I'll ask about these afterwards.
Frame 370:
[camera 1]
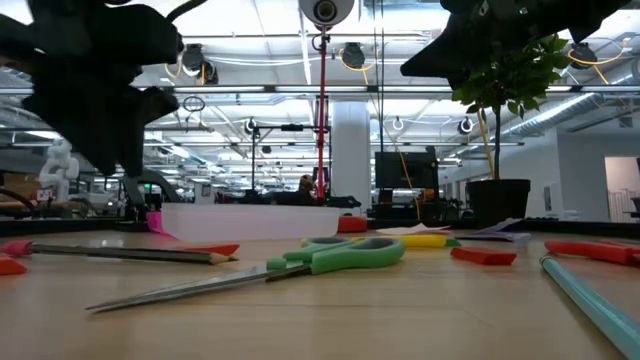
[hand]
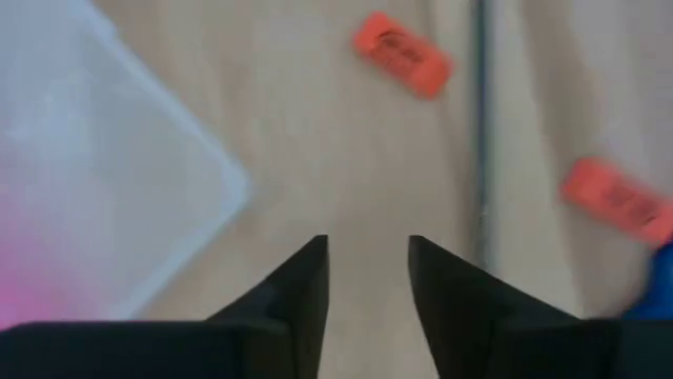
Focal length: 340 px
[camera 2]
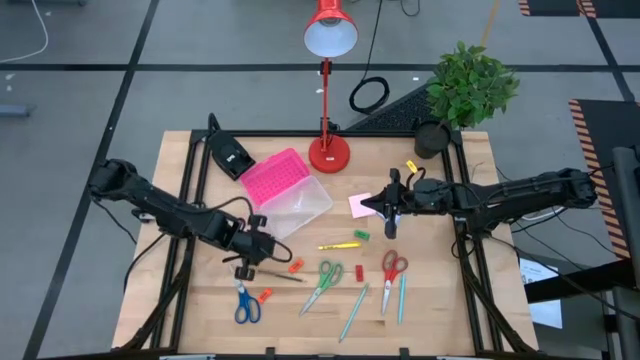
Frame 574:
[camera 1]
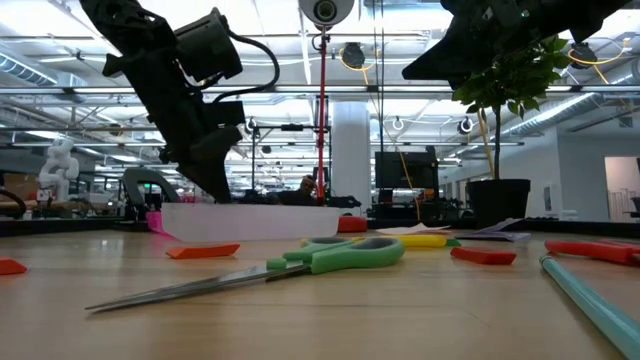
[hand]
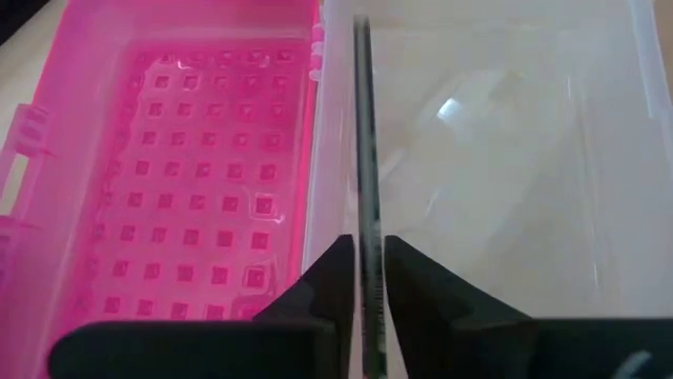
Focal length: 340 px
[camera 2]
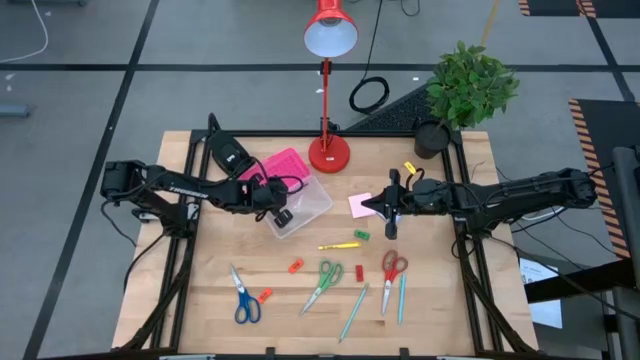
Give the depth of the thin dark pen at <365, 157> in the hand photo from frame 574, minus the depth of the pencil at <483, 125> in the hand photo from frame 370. -0.054 meters
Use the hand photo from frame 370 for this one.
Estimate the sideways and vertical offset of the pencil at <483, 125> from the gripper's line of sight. 0.061 meters right, then 0.029 meters up
